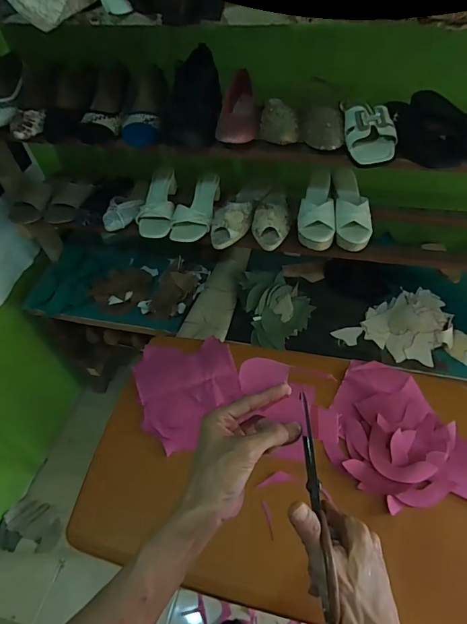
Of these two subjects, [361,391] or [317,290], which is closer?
[361,391]

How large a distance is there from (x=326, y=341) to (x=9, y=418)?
1017 millimetres

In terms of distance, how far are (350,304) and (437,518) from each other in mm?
560

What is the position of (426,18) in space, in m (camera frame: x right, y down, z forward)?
(0.260, -0.395, 0.530)

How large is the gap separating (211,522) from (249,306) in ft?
2.33

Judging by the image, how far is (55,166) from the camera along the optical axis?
4.408ft

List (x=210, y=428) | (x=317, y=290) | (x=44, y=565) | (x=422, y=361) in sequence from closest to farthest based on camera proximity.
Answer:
(x=210, y=428), (x=422, y=361), (x=317, y=290), (x=44, y=565)

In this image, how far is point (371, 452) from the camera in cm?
74.8

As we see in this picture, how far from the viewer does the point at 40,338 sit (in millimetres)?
1305

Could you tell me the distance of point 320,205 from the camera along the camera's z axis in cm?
88.5

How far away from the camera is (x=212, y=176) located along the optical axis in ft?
3.32

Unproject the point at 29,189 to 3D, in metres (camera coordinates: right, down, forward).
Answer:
(-0.568, -0.342, 1.097)

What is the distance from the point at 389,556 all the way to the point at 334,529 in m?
0.38

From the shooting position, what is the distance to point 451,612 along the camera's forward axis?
23.83 inches

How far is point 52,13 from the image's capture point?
1.920ft

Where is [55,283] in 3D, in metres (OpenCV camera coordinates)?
(-0.554, -0.089, 1.224)

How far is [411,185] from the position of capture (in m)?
1.14

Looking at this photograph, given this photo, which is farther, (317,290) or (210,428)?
(317,290)

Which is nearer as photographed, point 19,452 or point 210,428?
point 210,428

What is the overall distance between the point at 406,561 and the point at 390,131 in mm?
744

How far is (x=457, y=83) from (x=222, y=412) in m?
0.92

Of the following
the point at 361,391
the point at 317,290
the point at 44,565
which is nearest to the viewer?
the point at 361,391

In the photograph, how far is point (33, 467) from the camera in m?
1.42
